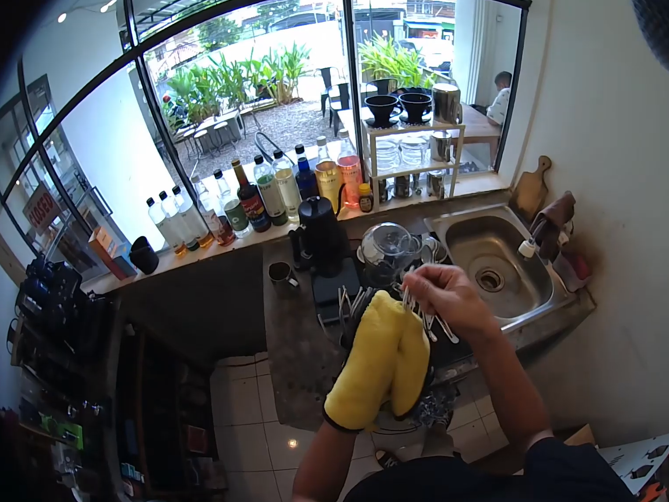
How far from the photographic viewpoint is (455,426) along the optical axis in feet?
3.44

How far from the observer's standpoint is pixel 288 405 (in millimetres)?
579

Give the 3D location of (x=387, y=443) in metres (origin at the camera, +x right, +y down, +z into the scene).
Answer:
(0.250, 1.078, 1.207)

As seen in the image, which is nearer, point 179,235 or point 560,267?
point 560,267

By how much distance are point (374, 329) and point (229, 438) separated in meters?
1.45

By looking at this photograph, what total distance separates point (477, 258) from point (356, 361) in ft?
2.64

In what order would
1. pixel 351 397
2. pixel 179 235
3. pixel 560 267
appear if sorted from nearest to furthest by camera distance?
pixel 351 397 → pixel 560 267 → pixel 179 235

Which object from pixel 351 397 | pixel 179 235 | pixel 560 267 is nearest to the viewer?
pixel 351 397

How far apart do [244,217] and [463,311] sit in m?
0.81

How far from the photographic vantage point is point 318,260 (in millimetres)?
887

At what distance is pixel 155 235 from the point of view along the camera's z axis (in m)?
2.38

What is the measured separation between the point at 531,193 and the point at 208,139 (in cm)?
418.2

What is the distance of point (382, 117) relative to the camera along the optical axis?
718 millimetres

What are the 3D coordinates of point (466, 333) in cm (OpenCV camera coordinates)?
(16.3, 10.4, 29.8)

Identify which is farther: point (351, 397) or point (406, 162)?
point (406, 162)

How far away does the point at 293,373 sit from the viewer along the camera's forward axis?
24.83 inches

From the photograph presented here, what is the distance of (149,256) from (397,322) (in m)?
1.05

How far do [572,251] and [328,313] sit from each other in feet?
2.64

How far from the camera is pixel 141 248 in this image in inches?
35.44

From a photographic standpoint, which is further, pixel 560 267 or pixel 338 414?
pixel 560 267

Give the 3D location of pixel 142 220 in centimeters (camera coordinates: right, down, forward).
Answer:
(-198.2, -31.6, 222.6)

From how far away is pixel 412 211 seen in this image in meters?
0.93

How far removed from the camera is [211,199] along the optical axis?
2.12 metres
